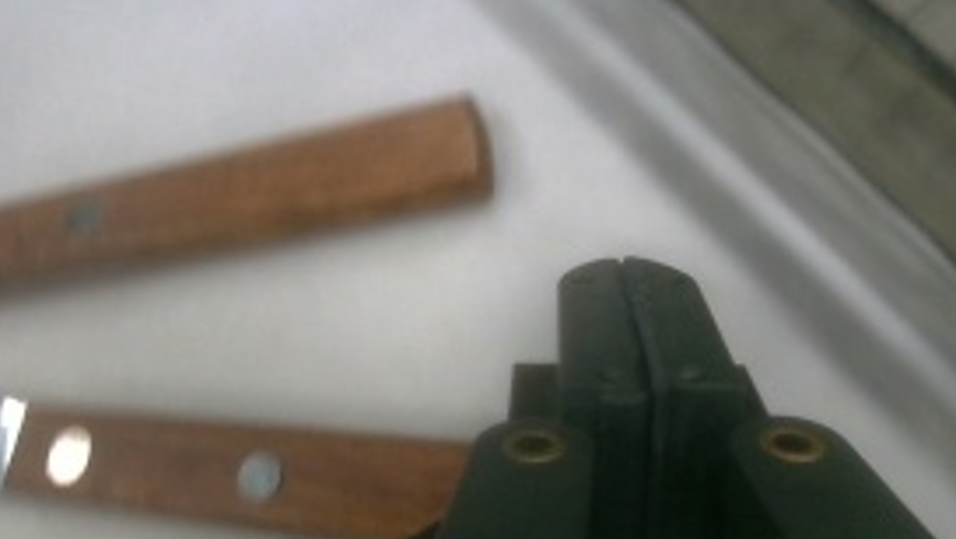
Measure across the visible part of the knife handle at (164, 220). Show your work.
True span ≈ 1.3 cm
Opposite edges: (155, 174), (172, 256)
Span in pixels = √((172 - 155)² + (256 - 174)²) = 84 px
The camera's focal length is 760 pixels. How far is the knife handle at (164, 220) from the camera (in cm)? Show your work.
Depth = focal length · true span / span in pixels = 760 · 1.3 / 84 = 11.8 cm
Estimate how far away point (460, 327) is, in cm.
11.5
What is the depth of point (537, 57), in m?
0.13
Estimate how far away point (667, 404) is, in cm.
7.3
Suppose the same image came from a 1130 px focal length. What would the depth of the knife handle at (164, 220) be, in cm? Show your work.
Depth = focal length · true span / span in pixels = 1130 · 1.3 / 84 = 17.5 cm
